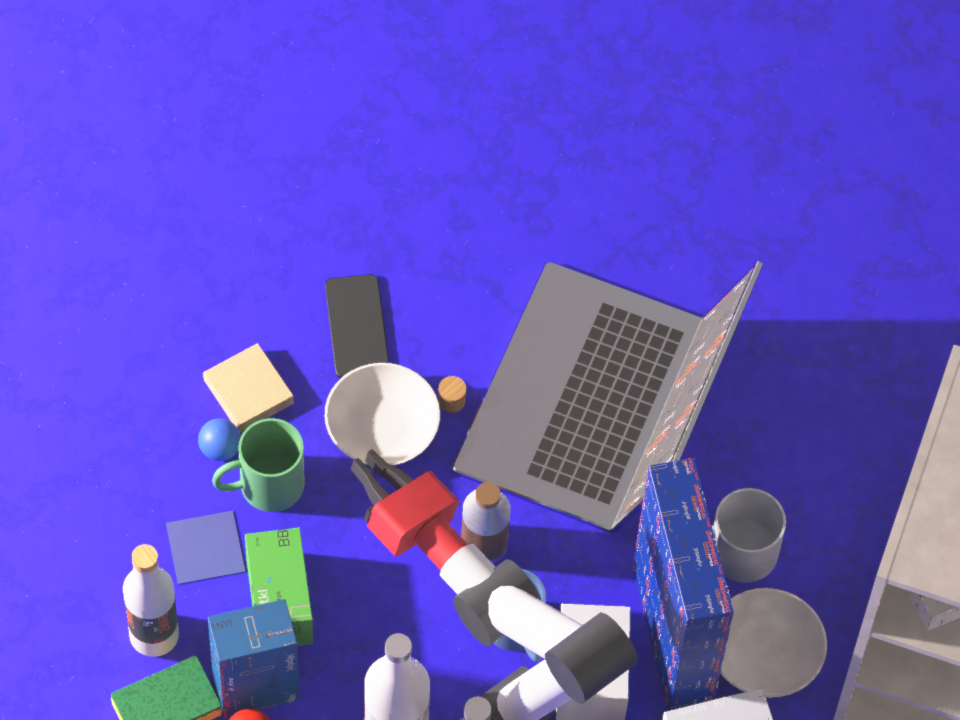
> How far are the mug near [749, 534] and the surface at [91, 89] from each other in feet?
About 3.5 ft.
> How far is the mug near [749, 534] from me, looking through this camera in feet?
About 15.4 ft.
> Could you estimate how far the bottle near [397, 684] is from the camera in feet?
About 14.3 ft.
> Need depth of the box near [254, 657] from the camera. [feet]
About 14.5 ft.
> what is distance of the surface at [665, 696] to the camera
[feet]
About 15.1 ft.
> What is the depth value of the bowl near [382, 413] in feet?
About 15.6 ft.
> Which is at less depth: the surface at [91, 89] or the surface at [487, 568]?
The surface at [487, 568].
